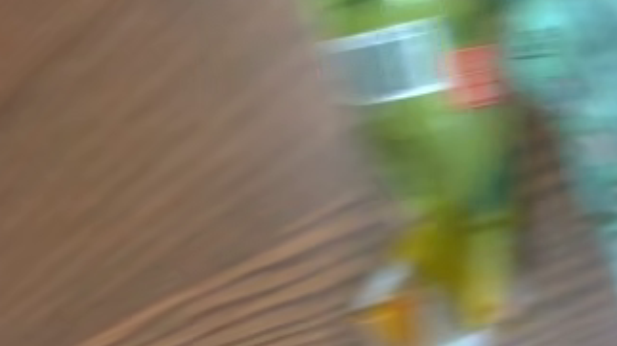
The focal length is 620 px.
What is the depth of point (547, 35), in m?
0.189
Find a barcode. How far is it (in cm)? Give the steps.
Location: (384, 62)
Edge pixels: (381, 28), (394, 98)
Apparent size = √((394 − 381)² + (98 − 28)²) = 71 px
Actual size ≈ 1.9 cm
Distance from the camera = focal length × actual size ÷ apparent size = 620 × 1.9 ÷ 71 = 16.6 cm
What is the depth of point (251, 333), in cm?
28.0
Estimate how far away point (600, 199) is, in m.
0.217
